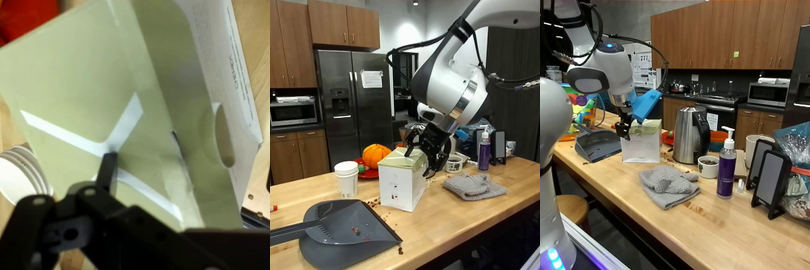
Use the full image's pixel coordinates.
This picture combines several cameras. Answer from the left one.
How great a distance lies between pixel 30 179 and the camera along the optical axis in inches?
12.22

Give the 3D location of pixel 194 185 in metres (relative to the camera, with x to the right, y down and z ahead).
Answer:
(0.031, 0.026, 0.140)

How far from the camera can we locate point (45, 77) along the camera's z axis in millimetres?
158

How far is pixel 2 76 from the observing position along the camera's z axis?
0.18 metres

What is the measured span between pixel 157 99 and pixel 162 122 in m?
0.01

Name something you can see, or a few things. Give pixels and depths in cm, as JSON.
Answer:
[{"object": "carton", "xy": [80, 89], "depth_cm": 14.8}]

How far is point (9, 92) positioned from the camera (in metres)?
0.18

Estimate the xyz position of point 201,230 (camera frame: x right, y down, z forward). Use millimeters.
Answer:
(23, 33, 95)

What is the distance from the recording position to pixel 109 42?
126 mm

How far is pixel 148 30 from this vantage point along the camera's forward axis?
0.399 ft

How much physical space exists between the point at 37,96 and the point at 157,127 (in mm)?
82

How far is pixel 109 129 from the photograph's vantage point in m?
0.15

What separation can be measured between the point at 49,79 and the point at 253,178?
233mm

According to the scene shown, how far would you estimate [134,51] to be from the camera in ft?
0.40

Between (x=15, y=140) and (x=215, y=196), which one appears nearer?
(x=215, y=196)

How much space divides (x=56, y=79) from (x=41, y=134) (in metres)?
0.05

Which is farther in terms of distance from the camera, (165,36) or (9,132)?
(9,132)

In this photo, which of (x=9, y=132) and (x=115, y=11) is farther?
(x=9, y=132)
